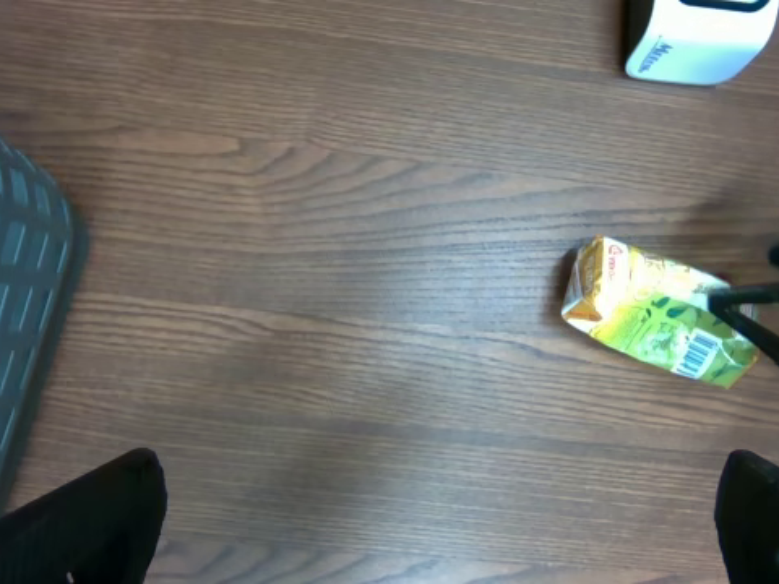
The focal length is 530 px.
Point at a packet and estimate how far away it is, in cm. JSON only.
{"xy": [636, 292], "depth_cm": 34.3}
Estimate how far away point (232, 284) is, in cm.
37.3
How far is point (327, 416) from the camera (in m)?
0.37
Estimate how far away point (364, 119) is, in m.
0.39
